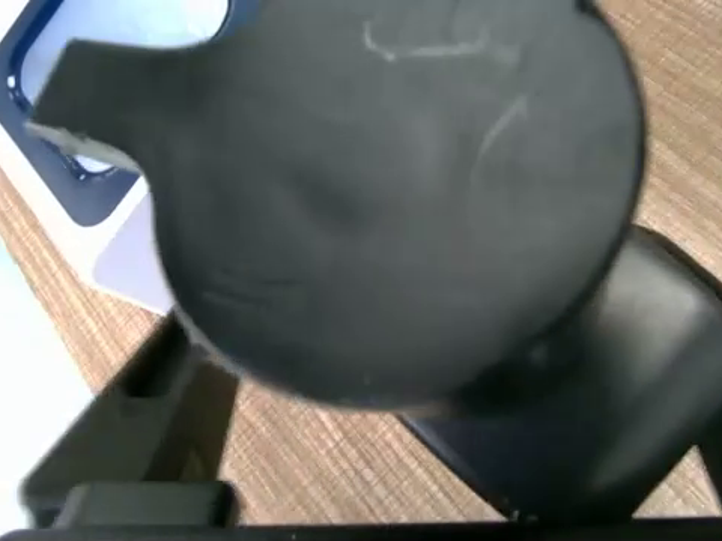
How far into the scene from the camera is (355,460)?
6.18 inches

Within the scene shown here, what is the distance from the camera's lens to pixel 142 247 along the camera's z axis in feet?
0.485

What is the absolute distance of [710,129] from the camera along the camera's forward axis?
14.6cm

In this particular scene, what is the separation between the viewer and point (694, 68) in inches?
6.03

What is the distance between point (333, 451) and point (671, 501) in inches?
3.92

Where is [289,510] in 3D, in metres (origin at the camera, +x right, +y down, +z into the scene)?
(-0.023, 0.077, 0.160)

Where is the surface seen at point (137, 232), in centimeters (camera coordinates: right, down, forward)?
(-6.2, -1.1, 14.4)

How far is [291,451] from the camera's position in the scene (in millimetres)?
165

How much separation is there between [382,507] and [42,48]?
181 millimetres

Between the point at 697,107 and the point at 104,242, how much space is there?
0.184m

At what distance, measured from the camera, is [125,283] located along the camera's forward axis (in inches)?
6.09

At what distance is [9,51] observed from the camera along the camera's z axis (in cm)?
16.9

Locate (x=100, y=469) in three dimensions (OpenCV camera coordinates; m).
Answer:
(-0.034, 0.026, 0.067)

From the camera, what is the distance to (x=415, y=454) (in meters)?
0.152

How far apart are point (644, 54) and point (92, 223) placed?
183mm

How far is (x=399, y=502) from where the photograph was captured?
0.490ft
